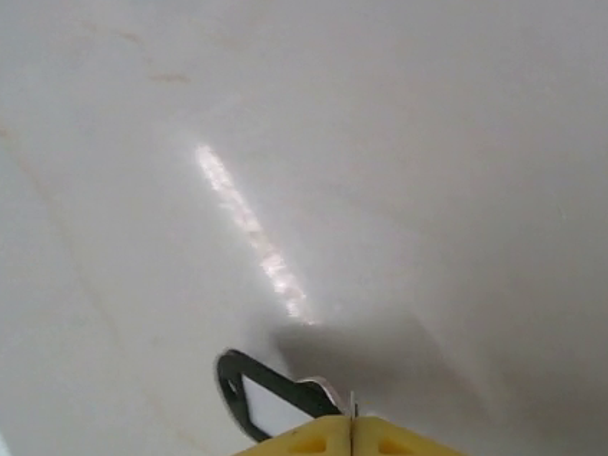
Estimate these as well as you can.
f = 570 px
> If you stretched a string from the spot at pixel (x=381, y=38) straight to the spot at pixel (x=166, y=400), how long would it be?
Around 11cm, point to point.
> If you stretched a string from the spot at pixel (x=545, y=183) straight to the spot at pixel (x=140, y=55), how long would it be?
Around 11cm, point to point.
> If you stretched a string from the spot at pixel (x=193, y=407) straight to the spot at pixel (x=49, y=215), how long would it be?
Around 7cm, point to point.
